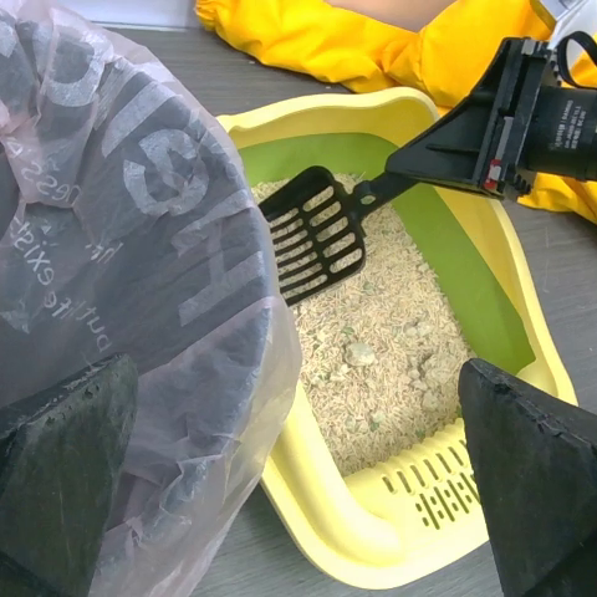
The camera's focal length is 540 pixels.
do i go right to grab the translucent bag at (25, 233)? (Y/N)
N

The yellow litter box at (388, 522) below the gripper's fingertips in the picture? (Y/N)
Y.

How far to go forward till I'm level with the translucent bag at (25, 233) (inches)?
3.9 in ahead.

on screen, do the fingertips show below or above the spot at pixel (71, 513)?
In the image, the fingertips are above the spot at pixel (71, 513).

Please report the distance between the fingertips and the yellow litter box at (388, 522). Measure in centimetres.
That's about 23.3 cm.

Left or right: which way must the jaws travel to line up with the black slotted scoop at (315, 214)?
Pretty sure it's right.

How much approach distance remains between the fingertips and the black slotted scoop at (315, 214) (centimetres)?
27.3 cm in the pointing direction.

